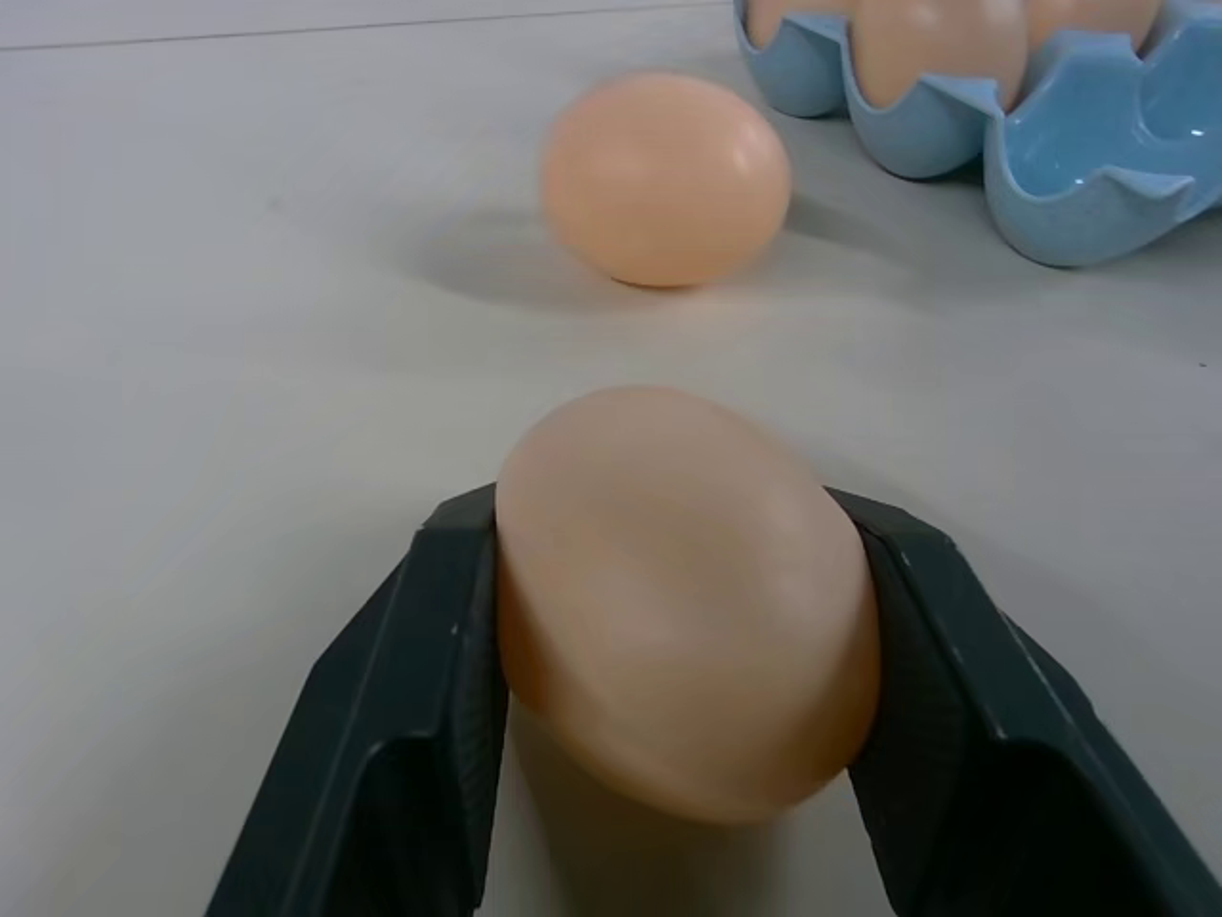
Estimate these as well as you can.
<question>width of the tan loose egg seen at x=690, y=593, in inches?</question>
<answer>~1.5 in</answer>
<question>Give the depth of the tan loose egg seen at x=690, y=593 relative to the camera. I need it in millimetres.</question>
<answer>~71 mm</answer>
